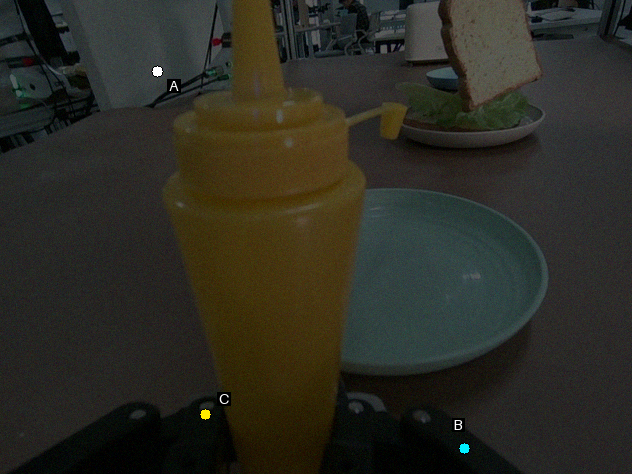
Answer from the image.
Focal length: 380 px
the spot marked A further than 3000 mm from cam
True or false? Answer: false
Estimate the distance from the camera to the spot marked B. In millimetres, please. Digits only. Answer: 97
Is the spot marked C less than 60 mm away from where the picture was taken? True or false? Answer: false
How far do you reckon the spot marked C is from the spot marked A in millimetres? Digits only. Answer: 1327
